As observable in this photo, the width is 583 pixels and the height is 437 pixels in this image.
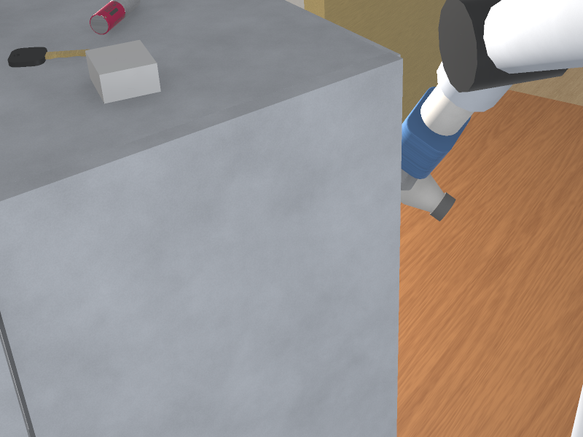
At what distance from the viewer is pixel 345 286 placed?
2.069 ft

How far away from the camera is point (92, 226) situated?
491 millimetres

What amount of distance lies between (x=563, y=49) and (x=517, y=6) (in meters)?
0.094

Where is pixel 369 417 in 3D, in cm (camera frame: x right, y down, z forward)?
(5.9, 15.2, 71.4)

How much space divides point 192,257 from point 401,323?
86.6cm

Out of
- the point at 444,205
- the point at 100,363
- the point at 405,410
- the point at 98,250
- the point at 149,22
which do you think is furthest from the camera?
the point at 405,410

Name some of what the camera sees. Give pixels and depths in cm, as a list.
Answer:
- key (38, 56): 59.2 cm

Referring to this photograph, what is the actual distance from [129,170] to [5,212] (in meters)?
0.067

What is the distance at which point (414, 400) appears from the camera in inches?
48.69

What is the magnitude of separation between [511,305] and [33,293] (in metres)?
1.016

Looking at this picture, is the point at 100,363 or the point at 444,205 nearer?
the point at 100,363

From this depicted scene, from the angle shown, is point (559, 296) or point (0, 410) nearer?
point (0, 410)

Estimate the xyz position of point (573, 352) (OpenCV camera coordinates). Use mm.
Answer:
(389, 186, 1297)

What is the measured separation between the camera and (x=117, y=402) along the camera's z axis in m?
0.556

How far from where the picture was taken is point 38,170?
478 mm

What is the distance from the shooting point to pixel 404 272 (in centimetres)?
147.1

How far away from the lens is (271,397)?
0.637m

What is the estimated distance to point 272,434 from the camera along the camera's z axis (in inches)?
25.79
